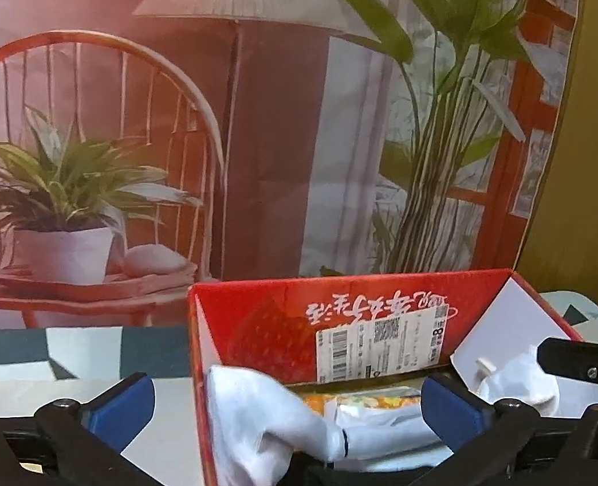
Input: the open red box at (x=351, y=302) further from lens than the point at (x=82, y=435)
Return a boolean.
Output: true
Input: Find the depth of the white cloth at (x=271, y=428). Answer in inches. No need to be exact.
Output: 8
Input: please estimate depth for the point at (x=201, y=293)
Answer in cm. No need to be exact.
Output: 32
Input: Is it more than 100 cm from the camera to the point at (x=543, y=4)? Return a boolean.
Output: false
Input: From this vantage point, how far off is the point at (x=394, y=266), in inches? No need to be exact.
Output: 26
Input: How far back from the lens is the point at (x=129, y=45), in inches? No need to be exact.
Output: 17
